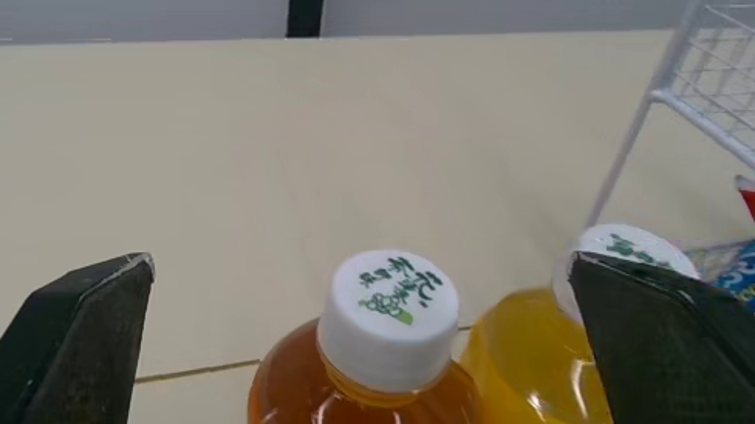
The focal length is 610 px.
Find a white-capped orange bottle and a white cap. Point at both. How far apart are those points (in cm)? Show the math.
White-capped orange bottle: pixel (362, 407), depth ≈ 13.8 cm
White cap: pixel (387, 330), depth ≈ 12.4 cm
Difference across the image ≈ 2.1 cm
Depth difference = 13.8 - 12.4 = 1.4 cm
Total distance = sqrt(difference across the image^2 + depth difference^2) = sqrt(2.1^2 + 1.4^2) = 2.5 cm
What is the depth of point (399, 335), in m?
0.12
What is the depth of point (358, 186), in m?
0.42
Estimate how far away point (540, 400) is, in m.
0.15
